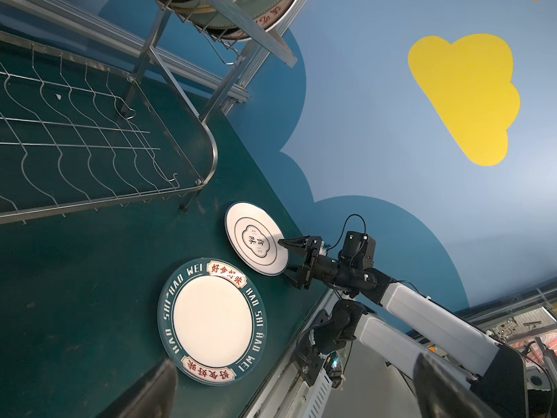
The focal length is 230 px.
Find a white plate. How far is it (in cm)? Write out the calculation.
Pixel: (252, 230)
Edges: (231, 205), (282, 272)
Apparent size = sqrt((282 - 231)**2 + (272 - 205)**2) = 84 px
Physical size ~ 19.5 cm
Distance = focal length * physical size / apparent size = 230 * 19.5 / 84 = 53.4 cm
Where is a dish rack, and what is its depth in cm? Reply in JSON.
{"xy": [61, 154], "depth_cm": 34.3}
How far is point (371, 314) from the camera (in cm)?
47.1
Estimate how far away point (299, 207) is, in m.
0.846
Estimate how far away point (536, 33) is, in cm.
52.1
